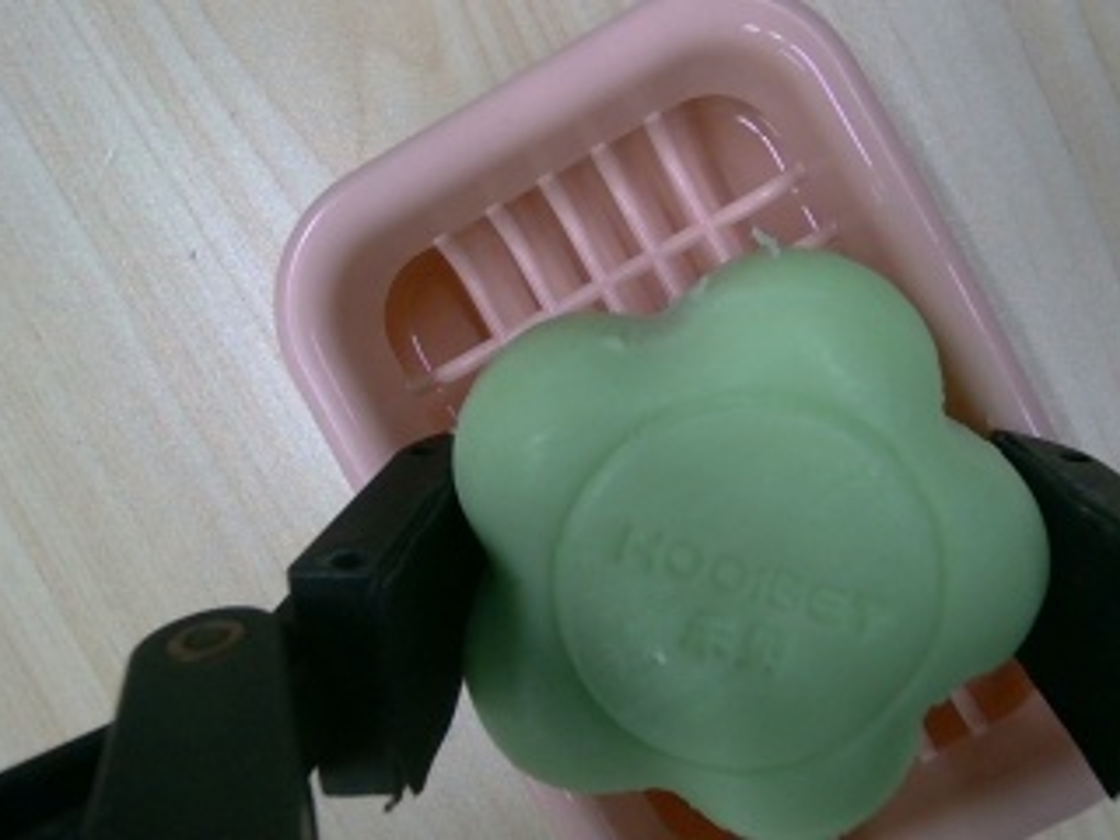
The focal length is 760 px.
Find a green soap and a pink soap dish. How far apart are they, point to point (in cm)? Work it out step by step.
Green soap: at (761, 533), depth: about 6.2 cm
Pink soap dish: at (694, 134), depth: about 11.0 cm
Difference across the image: about 5.0 cm
Depth difference = 11.0 - 6.2 = 4.8 cm
Straight-line distance = sqrt(difference across the image^2 + depth difference^2) = sqrt(5.0^2 + 4.8^2) = 6.9 cm
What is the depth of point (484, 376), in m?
0.071
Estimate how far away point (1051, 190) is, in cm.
12.6
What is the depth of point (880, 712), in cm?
6.4
